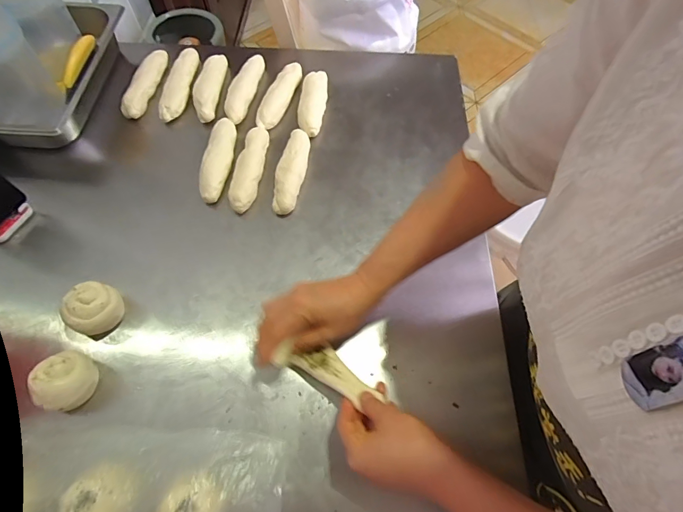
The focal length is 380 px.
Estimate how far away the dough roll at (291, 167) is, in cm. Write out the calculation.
Endpoints: (303, 131), (276, 214)
Real size ≈ 13.5 cm
Size in pixels = √((303 − 276)² + (214 − 131)²) = 87 px
Depth = focal length × real size / size in pixels = 380 × 13.5 / 87 = 59.0 cm
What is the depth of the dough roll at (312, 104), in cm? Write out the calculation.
Endpoints: (321, 70), (309, 136)
Real size ≈ 11.4 cm
Size in pixels = √((321 − 309)² + (136 − 70)²) = 67 px
Depth = focal length × real size / size in pixels = 380 × 11.4 / 67 = 64.7 cm
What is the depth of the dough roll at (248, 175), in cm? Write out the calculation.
Endpoints: (260, 125), (237, 213)
Real size ≈ 14.1 cm
Size in pixels = √((260 − 237)² + (213 − 125)²) = 91 px
Depth = focal length × real size / size in pixels = 380 × 14.1 / 91 = 58.9 cm
